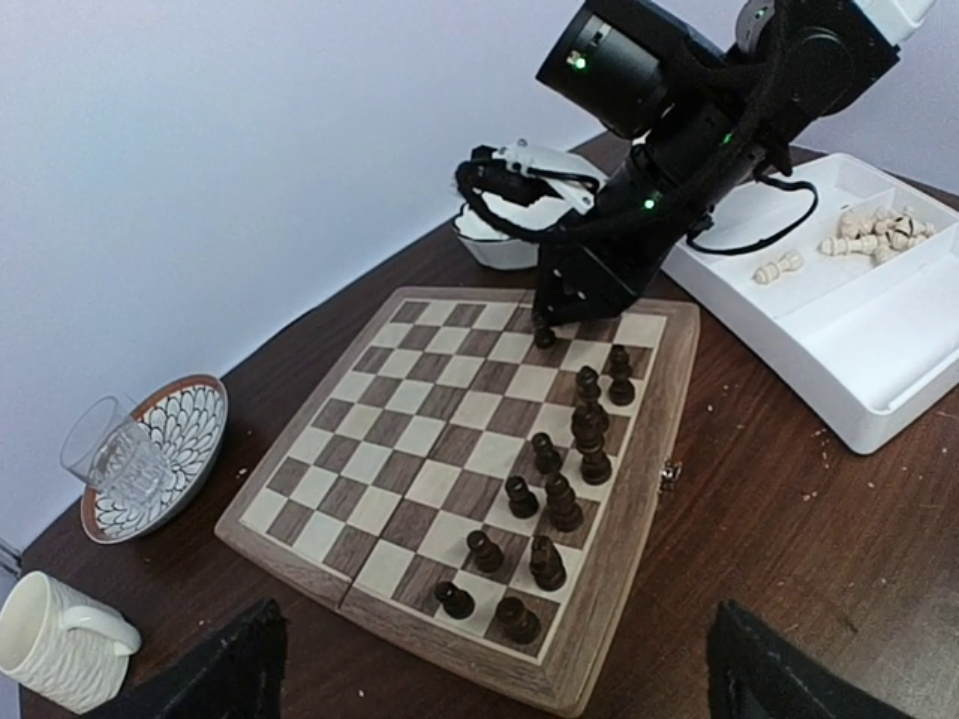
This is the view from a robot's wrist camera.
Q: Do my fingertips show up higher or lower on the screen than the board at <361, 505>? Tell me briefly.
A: In the image, the fingertips appear lower than the board at <361, 505>.
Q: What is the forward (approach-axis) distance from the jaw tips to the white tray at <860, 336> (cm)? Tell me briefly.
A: Close to 23.1 centimetres.
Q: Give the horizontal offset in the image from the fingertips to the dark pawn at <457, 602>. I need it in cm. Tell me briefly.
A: Something like 2.0 centimetres left.
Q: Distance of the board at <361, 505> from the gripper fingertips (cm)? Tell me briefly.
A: 23.6 centimetres.
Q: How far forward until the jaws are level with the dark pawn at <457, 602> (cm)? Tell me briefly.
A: Something like 10.2 centimetres.
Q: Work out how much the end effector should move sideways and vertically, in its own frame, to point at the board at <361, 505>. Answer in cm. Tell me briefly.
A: The gripper should go 8.7 centimetres left and 11.7 centimetres down.
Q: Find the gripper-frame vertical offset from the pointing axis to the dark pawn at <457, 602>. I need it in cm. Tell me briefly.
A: It's 11.1 centimetres down.
